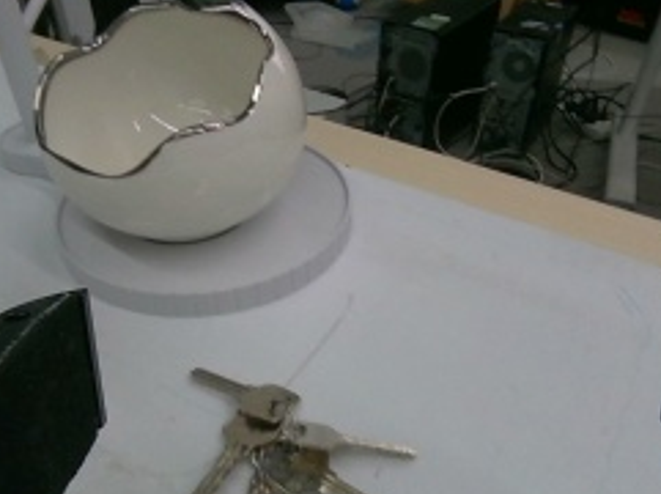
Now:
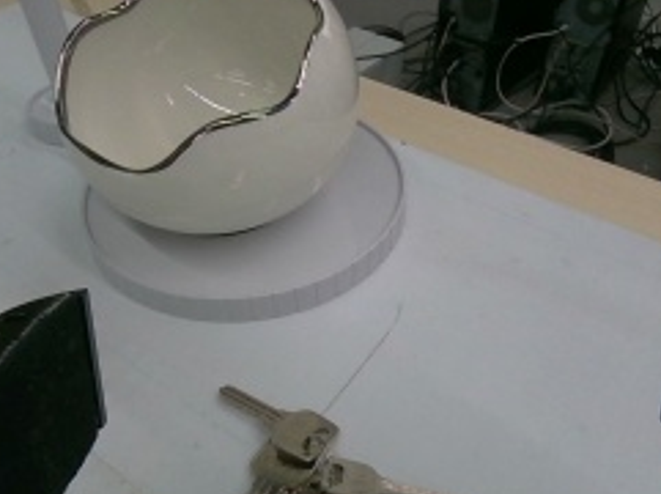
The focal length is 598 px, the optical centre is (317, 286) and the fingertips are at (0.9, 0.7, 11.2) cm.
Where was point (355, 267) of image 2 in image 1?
[308, 265]
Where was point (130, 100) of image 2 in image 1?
[101, 124]
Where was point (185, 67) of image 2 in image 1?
[150, 97]
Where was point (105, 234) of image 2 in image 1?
[78, 245]
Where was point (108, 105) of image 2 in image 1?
[82, 128]
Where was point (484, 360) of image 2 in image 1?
[428, 338]
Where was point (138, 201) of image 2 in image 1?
[111, 207]
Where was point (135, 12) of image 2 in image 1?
[106, 49]
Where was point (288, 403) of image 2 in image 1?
[254, 379]
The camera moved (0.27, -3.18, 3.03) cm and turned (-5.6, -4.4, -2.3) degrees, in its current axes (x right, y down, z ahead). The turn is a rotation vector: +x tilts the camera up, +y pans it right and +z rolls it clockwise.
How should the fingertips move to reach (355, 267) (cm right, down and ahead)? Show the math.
In image 1: (308, 265)
Lens distortion: small
Corrected for the turn = (308, 265) rotated by (5.6, 4.4, 2.3) degrees = (356, 207)
Disparity in y = 207 − 267 = -60 px
Pixels from centre = 207 − 286 = -79 px
Depth = (focal length × move down − pixels from centre × move ahead) ÷ disparity = (598 × (-3.18) − (-79) × 3.03) ÷ (-60) = (-1901.64 − (-239.37)) ÷ (-60) = -1662.27 ÷ (-60) = 27.7 cm
Right of the camera = (x − centre x) × depth ÷ focal length = (355 − 317) × 27.7 ÷ 598 = 1.8 cm
Down from the camera = (y − centre y) × depth ÷ focal length = (267 − 286) × 27.7 ÷ 598 = -0.9 cm
Offset = (right, down, depth) − fingertips = (1.8, -0.9, 27.7) − (0.9, 0.7, 11.2) = (0.9, -1.6, 16.5) cm
Would closing now pinch that exact spot? no
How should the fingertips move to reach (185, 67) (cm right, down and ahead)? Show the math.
In image 1: (150, 97)
Lens distortion: small
Corrected for the turn = (150, 97) rotated by (5.6, 4.4, 2.3) degrees = (202, 29)
Disparity in y = 29 − 67 = -38 px
Pixels from centre = 29 − 286 = -257 px
Depth = (focal length × move down − pixels from centre × move ahead) ÷ disparity = (598 × (-3.18) − (-257) × 3.03) ÷ (-38) = (-1901.64 − (-778.71)) ÷ (-38) = -1122.93 ÷ (-38) = 29.6 cm
Right of the camera = (x − centre x) × depth ÷ focal length = (185 − 317) × 29.6 ÷ 598 = -6.5 cm
Down from the camera = (y − centre y) × depth ÷ focal length = (67 − 286) × 29.6 ÷ 598 = -10.8 cm
Offset = (right, down, depth) − fingertips = (-6.5, -10.8, 29.6) − (0.9, 0.7, 11.2) = (-7.4, -11.5, 18.4) cm
Would closing now pinch that exact spot? no
